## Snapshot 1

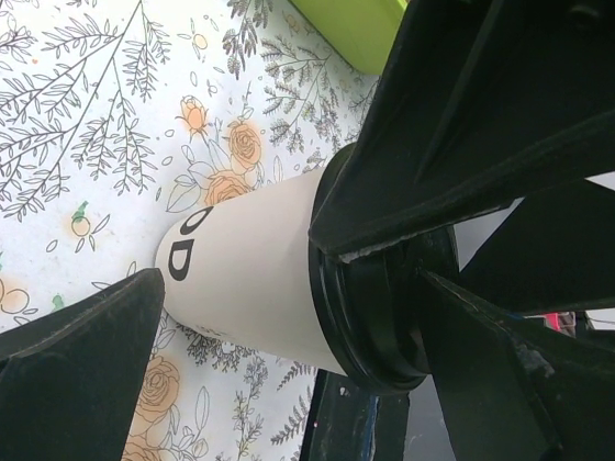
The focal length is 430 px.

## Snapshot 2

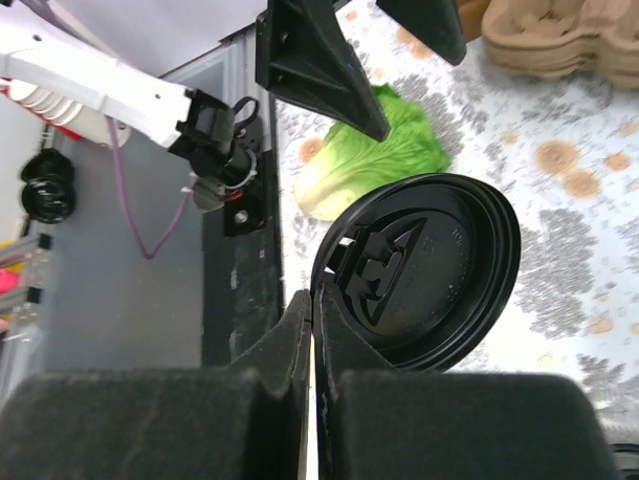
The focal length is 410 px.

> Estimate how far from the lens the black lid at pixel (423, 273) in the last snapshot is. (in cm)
about 17.1 cm
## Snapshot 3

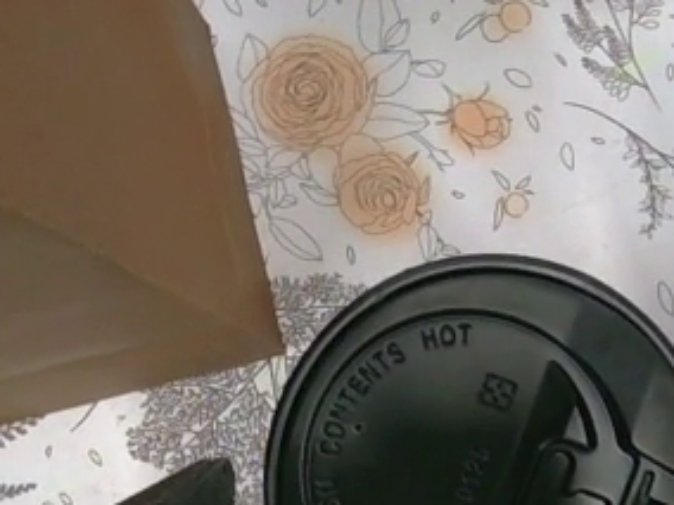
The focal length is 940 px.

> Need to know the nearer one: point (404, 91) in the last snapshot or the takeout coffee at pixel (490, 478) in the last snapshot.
the takeout coffee at pixel (490, 478) in the last snapshot
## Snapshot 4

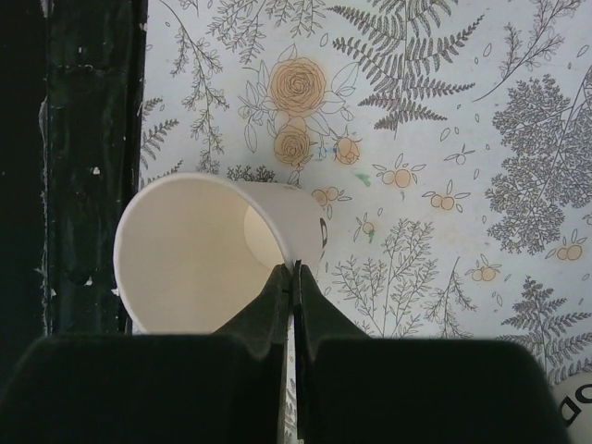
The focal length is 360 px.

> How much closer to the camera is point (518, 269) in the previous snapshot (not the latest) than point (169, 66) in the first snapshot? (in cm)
5.0 cm
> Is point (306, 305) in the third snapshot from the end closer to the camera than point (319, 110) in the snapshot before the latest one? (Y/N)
Y
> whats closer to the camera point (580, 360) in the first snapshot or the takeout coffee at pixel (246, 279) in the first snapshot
point (580, 360) in the first snapshot
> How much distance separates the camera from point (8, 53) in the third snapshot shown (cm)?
about 14.8 cm
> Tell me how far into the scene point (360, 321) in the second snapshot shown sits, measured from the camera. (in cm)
about 16.7 cm
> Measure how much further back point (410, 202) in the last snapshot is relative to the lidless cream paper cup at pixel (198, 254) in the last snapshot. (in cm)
about 5.5 cm
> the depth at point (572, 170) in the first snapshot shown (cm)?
about 8.3 cm
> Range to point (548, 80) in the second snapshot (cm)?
about 46.8 cm
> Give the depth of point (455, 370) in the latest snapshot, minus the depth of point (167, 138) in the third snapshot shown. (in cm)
-19.3 cm
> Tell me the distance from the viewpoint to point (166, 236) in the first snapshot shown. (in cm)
about 20.5 cm
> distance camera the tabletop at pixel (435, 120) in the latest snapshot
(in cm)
about 25.0 cm
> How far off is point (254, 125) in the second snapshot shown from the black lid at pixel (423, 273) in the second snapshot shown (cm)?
about 53.5 cm
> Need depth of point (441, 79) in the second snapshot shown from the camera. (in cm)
about 53.3 cm
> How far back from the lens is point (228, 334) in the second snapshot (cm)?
about 53.8 cm
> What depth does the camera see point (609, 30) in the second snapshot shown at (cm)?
about 38.3 cm
